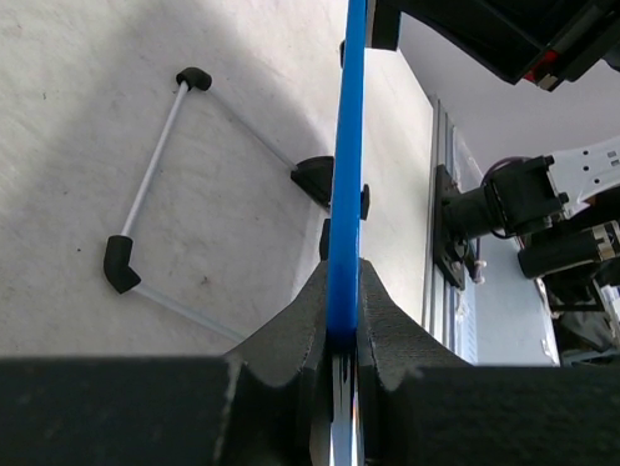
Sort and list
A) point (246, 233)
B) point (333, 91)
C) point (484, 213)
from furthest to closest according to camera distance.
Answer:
point (484, 213) → point (333, 91) → point (246, 233)

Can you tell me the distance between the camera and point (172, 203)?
0.27m

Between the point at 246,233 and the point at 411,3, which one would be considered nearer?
the point at 411,3

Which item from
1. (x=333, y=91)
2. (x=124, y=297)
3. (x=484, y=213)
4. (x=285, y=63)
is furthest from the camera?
(x=484, y=213)

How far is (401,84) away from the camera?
0.70 meters

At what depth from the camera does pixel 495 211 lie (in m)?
0.59

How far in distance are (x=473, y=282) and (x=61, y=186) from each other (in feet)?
1.83

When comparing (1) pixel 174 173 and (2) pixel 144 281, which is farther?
(1) pixel 174 173

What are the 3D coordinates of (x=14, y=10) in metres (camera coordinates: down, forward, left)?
(-0.100, 0.226, 0.133)

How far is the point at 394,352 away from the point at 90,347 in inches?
6.56

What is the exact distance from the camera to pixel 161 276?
0.25m

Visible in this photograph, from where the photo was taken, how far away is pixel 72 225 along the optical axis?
218 millimetres

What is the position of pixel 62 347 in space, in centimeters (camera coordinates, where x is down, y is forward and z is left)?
(4.4, 19.8, 9.6)

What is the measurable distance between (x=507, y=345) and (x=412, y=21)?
0.52m

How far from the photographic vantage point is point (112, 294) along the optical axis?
0.733 ft

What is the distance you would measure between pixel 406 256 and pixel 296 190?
184 mm

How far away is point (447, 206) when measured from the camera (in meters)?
0.63

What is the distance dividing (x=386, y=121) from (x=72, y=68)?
16.38 inches

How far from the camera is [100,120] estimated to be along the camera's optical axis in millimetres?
246

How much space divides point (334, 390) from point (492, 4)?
198 mm

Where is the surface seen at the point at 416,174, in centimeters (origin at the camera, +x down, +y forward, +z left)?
(-7.6, 62.4, -13.8)

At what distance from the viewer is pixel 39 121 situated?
220 millimetres

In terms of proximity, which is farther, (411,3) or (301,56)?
(301,56)
